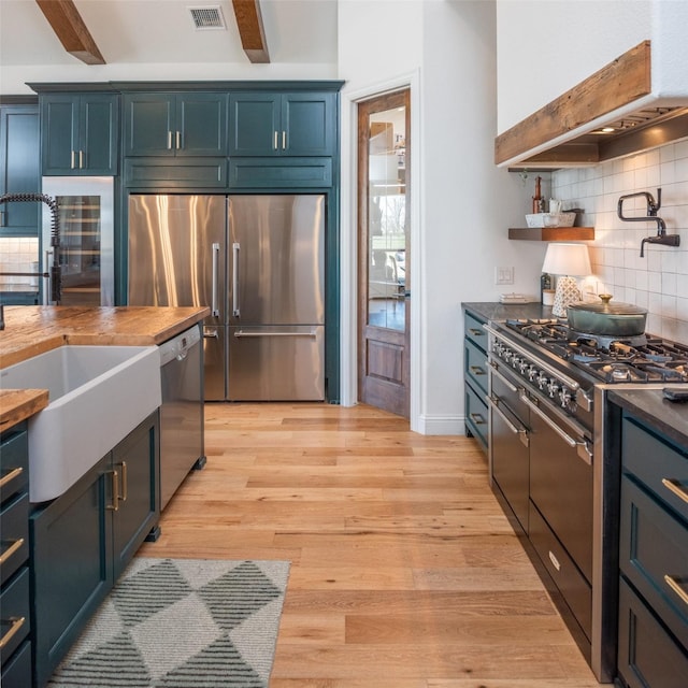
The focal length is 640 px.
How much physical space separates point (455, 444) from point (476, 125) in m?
2.12

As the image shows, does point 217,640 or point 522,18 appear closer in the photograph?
point 217,640

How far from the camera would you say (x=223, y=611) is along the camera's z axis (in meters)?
2.20

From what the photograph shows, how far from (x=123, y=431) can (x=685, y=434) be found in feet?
5.75

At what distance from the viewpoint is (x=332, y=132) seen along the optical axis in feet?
16.9

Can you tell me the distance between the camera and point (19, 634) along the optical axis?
1556 millimetres

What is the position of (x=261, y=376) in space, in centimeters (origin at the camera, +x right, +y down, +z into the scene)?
(-68, 27, 529)

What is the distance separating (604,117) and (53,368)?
226cm

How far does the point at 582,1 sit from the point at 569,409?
55.1 inches

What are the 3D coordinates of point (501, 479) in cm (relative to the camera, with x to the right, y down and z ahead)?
(75, 65, 306)

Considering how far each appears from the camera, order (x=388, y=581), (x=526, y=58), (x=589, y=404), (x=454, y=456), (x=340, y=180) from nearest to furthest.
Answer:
1. (x=589, y=404)
2. (x=388, y=581)
3. (x=526, y=58)
4. (x=454, y=456)
5. (x=340, y=180)

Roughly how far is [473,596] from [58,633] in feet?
4.52

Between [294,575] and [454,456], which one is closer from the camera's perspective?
[294,575]

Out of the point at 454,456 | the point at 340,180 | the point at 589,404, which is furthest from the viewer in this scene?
the point at 340,180

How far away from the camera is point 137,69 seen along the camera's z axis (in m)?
5.67

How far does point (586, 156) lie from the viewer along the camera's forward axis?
3.25 meters

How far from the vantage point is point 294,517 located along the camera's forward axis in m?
3.03

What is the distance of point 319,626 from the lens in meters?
2.13

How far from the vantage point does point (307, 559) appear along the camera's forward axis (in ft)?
8.54

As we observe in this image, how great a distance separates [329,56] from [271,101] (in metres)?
0.82

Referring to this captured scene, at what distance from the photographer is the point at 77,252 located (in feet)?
17.1

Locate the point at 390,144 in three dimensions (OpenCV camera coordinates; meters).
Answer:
(0.34, -1.46, 4.70)
